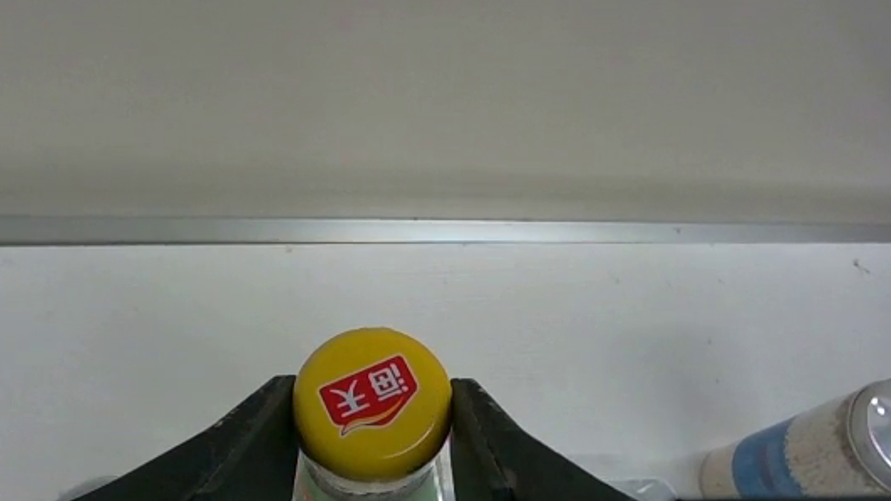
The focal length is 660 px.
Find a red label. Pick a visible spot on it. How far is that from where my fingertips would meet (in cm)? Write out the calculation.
Where the fingertips would meet: at (373, 393), depth ≈ 14.9 cm
Red label: at (367, 395), depth ≈ 12.9 cm
Ahead = object depth - fingertip depth = 12.9 - 14.9 = -2.0 cm
Right of the fingertips ≈ -0.1 cm
Down from the fingertips ≈ -0.2 cm
Distance = √(ahead² + right² + down²) = √((-2.0)² + (-0.1)² + (-0.2)²) = 2.0 cm
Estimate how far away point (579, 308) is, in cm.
49.3
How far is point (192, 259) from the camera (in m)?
0.470
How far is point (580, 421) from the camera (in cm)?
45.5
